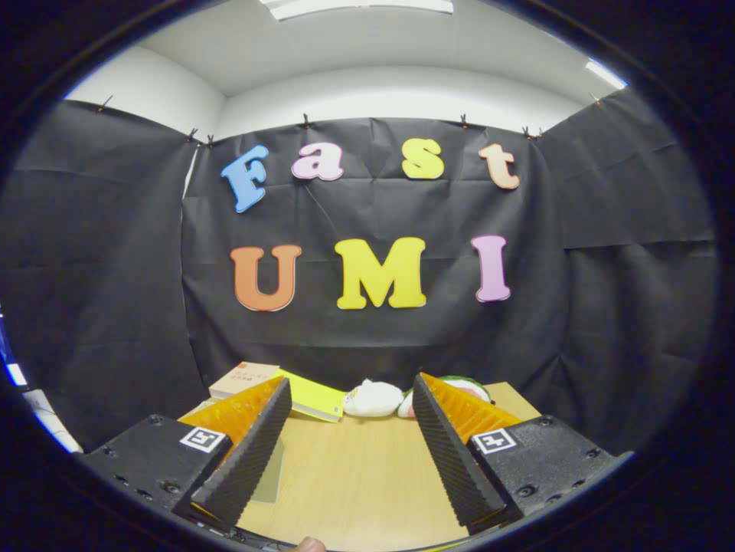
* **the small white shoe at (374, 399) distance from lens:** 62.8 centimeters
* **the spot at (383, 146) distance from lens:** 92.5 centimeters
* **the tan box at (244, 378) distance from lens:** 63.0 centimeters
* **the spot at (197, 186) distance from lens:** 91.5 centimeters
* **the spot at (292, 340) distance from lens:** 89.6 centimeters
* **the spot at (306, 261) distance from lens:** 91.3 centimeters
